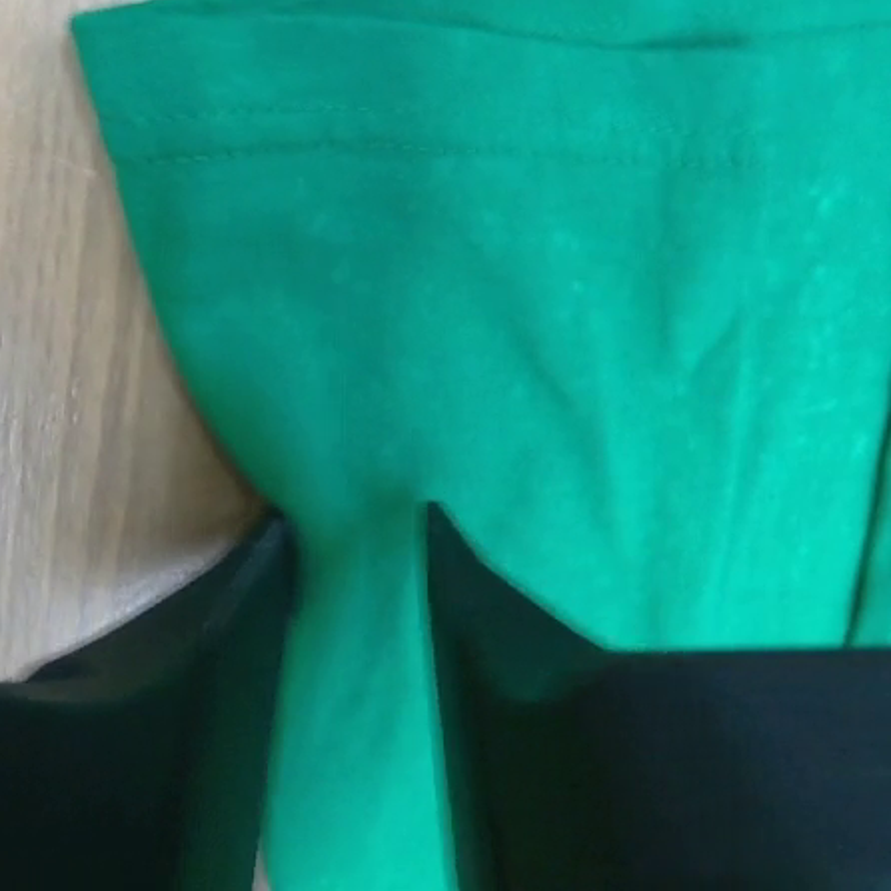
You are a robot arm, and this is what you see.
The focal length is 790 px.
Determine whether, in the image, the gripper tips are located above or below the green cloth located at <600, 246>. The gripper tips appear below the green cloth located at <600, 246> in the image.
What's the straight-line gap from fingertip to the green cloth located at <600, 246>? Distance from the claw tips to the green cloth located at <600, 246> is estimated at 7.1 centimetres.
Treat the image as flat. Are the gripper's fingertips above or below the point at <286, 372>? In the image, the gripper's fingertips are below the point at <286, 372>.
